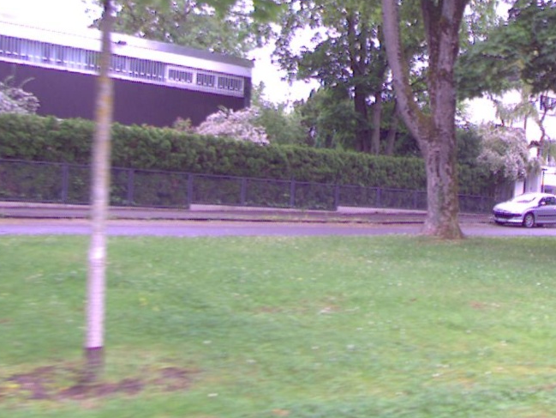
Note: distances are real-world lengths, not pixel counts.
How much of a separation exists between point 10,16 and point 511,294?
26476 mm

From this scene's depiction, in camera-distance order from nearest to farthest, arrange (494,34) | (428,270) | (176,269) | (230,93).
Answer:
1. (176,269)
2. (428,270)
3. (494,34)
4. (230,93)

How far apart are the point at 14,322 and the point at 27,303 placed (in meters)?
0.79

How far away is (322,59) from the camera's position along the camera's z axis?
116 feet

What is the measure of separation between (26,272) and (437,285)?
15.4 ft

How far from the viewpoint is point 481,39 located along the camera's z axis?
12871 mm

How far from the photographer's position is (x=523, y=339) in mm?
6913

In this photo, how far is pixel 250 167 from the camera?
30.7 meters

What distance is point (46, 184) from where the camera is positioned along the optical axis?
2690cm

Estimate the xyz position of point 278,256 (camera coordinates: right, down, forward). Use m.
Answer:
(0.04, 0.66, 12.65)

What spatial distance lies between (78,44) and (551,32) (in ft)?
78.5

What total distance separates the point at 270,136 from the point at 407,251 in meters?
19.6

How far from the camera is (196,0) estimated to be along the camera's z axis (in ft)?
18.5

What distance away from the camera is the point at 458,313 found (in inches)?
309

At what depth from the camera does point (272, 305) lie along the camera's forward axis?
323 inches

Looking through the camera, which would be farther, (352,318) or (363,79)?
(363,79)

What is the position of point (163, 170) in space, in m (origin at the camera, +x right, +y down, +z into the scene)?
(-3.62, -1.22, 29.04)

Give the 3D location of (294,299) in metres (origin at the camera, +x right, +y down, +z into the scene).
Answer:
(0.18, 0.85, 8.50)

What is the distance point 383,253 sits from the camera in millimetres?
14077

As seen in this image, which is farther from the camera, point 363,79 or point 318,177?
point 363,79

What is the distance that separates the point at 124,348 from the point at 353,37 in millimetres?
31807

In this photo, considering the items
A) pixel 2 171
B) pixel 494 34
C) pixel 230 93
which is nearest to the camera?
pixel 494 34

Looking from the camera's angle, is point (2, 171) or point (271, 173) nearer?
point (2, 171)
